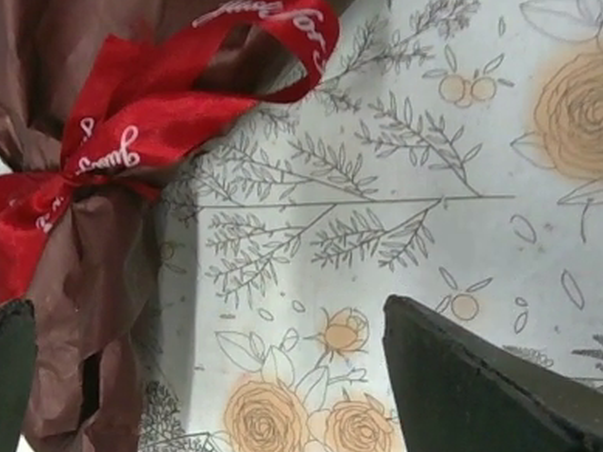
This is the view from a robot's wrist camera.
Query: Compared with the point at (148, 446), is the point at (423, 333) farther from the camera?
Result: No
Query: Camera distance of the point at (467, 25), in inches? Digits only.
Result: 9.6
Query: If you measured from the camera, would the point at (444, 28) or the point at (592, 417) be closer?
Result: point at (592, 417)
